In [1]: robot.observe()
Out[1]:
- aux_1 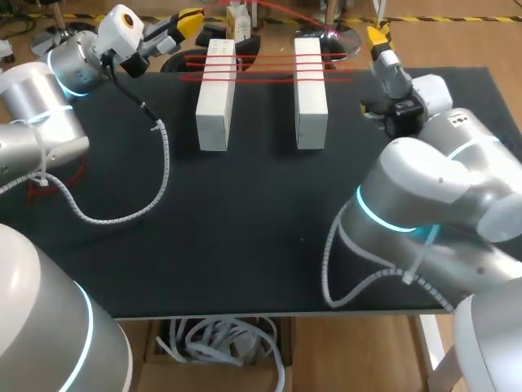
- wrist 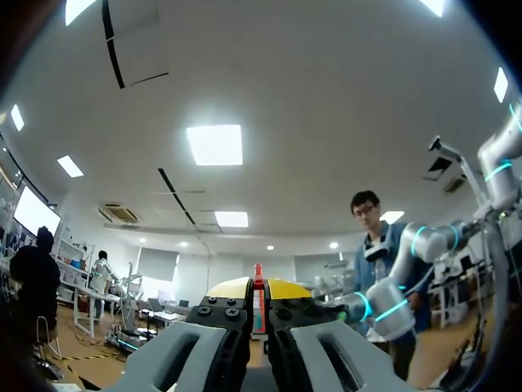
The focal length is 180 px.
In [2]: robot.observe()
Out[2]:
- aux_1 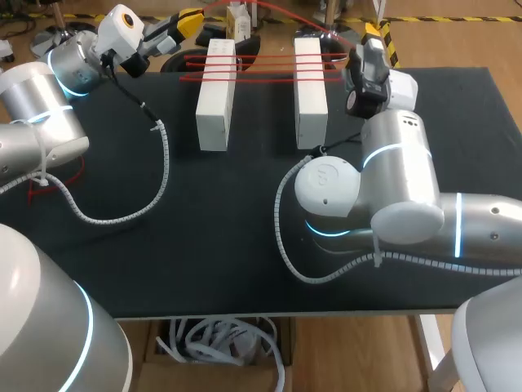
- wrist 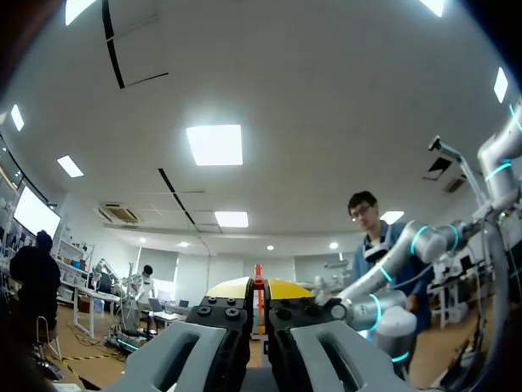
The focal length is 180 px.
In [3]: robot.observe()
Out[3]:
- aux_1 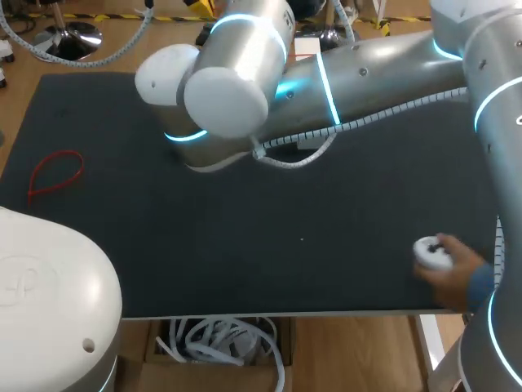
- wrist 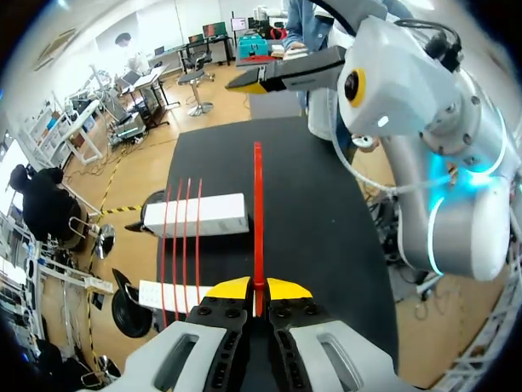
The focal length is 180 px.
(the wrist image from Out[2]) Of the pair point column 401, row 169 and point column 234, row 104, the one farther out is point column 401, row 169.
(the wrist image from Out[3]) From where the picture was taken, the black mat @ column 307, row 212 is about 1.7 feet away.
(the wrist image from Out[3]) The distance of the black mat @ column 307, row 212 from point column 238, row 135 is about 1.4 feet.
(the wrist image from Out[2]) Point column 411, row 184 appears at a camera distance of 8.1 feet.
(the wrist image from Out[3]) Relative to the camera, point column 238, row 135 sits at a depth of 2.4 feet.
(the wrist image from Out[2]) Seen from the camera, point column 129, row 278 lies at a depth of 6.9 feet.
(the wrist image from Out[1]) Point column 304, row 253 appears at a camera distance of 15.7 feet.
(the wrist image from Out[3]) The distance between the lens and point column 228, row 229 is 1.5 feet.
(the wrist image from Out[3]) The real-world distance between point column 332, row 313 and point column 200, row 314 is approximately 1.5 feet.
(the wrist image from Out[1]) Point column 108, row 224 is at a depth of 12.0 feet.
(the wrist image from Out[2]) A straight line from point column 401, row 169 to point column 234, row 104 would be 8.3 feet long.
